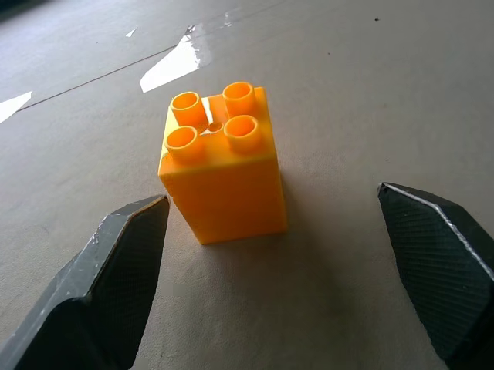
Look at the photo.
What size is the cube along its longest edge in inches? Roughly is fine. Just the number. 2
Confirm or deny: the cube is wider than 0.7 inches. Return a boolean. true
Estimate the camera's range to the cube. Measure in inches. Roughly is fine. Just the number. 3
